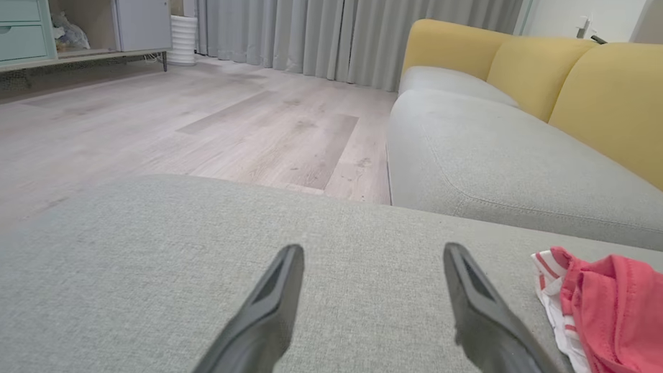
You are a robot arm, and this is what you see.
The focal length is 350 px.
| more remote of the point at column 413, row 341 and the point at column 3, row 162 | point at column 3, row 162 |
| more remote of the point at column 419, row 49 and the point at column 221, row 6 | point at column 221, row 6 |
| more remote of the point at column 300, row 232 and the point at column 19, row 289 | point at column 300, row 232 |
| the point at column 183, row 67 z distance from camera (mm) | 3027 |
